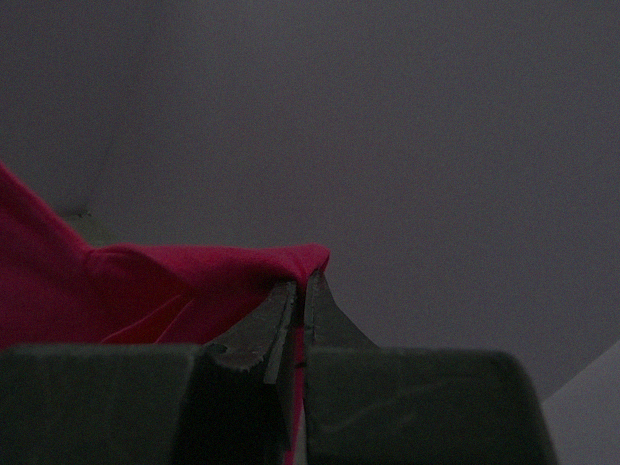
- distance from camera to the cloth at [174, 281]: 14 cm.
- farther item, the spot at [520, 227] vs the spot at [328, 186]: The spot at [328, 186].
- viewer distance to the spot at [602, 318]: 64 cm.
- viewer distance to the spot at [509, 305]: 70 cm.
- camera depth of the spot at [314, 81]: 78 cm.
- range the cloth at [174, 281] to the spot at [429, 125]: 65 cm.
